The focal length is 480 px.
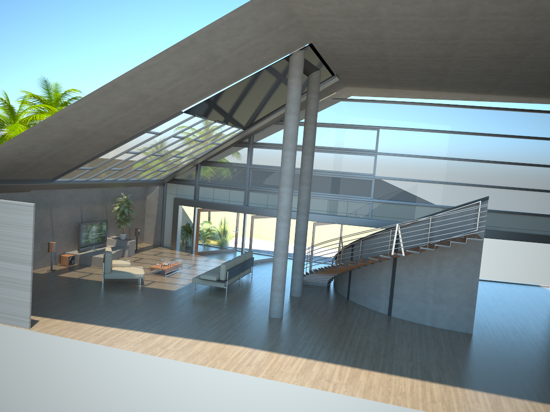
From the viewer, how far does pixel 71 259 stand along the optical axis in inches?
649

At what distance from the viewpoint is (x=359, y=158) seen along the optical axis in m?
18.0

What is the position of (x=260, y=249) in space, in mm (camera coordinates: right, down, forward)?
(-580, 1784, 19410)

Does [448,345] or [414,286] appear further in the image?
[414,286]

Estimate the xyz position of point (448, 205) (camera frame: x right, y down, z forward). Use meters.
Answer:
(6.44, -0.01, 17.64)

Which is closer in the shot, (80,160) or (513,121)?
(80,160)

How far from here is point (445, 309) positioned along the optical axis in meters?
12.7

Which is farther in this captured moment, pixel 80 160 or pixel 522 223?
pixel 522 223

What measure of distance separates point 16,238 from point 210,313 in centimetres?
495

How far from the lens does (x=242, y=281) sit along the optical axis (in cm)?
1615

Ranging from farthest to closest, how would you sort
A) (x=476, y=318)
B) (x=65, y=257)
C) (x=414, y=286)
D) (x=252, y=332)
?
(x=65, y=257) > (x=476, y=318) > (x=414, y=286) > (x=252, y=332)

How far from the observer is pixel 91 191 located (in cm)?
1782

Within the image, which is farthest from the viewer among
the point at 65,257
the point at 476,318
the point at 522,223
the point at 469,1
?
the point at 522,223

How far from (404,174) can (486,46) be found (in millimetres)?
7128

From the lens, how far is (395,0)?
8.59 metres

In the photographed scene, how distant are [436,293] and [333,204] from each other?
6.41 m

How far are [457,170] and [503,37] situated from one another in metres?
7.84

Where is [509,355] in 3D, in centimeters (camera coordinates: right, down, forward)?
(549, 350, 1115)

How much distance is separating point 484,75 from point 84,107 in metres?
11.1

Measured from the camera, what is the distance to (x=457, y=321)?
1257 centimetres

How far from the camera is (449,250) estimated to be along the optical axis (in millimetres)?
12552

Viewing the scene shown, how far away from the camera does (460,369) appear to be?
1006cm

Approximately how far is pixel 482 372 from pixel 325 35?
8252 millimetres
